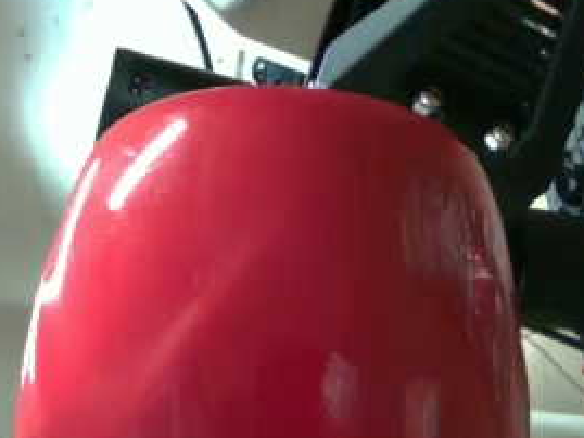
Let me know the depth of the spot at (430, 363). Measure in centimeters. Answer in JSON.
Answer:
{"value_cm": 7}
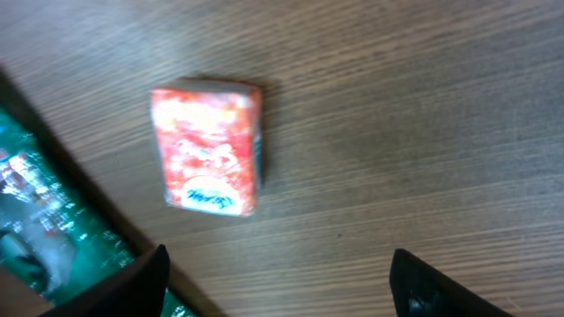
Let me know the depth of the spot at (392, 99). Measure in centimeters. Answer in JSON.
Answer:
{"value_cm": 15}
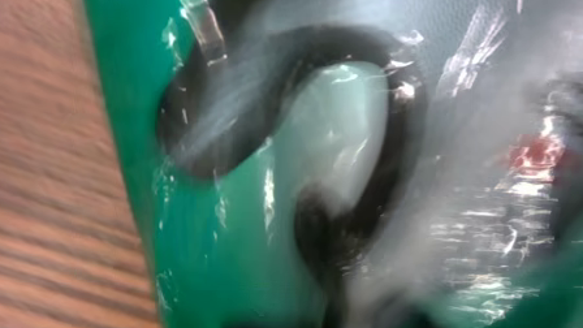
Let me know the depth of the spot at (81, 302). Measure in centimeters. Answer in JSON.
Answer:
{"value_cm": 10}
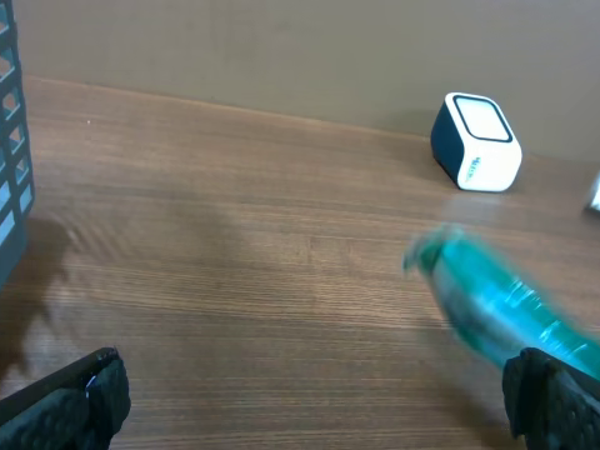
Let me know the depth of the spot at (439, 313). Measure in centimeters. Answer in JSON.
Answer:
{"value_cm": 34}
